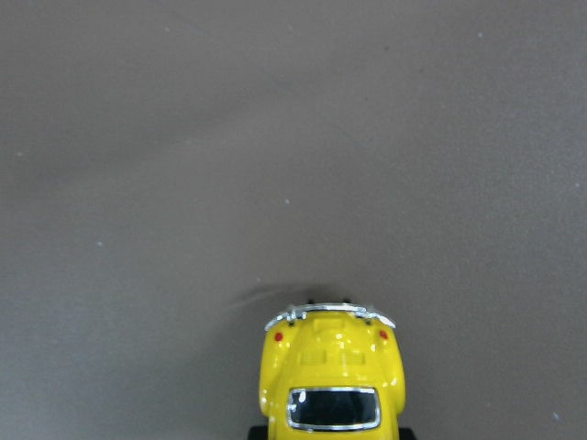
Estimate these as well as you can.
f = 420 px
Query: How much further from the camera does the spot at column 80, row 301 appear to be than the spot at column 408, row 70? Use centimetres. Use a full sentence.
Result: Subtracting the depth of the spot at column 408, row 70 from that of the spot at column 80, row 301 gives 2.6 cm.
